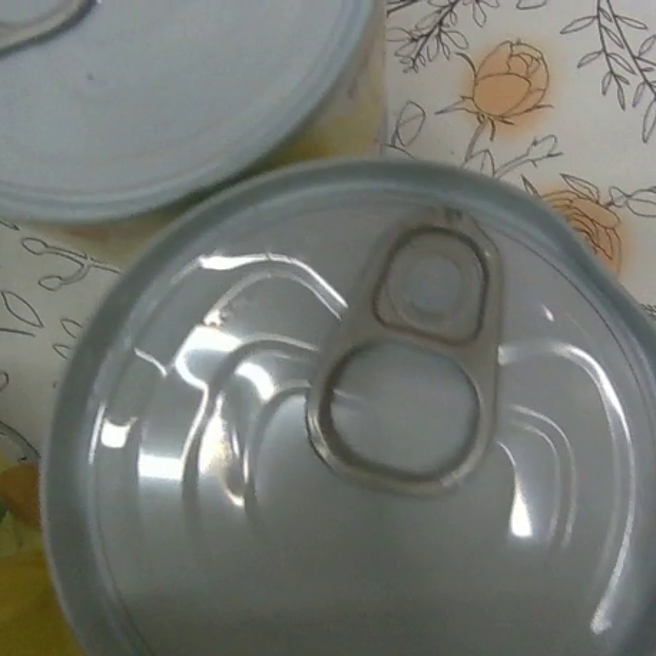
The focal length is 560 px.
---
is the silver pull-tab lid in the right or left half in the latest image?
right
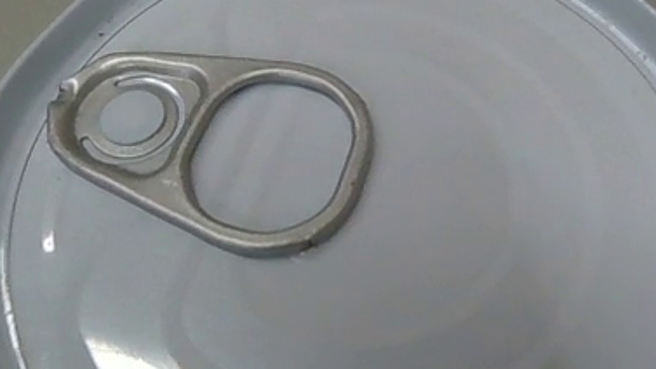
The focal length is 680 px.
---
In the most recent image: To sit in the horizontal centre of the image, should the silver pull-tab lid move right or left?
right
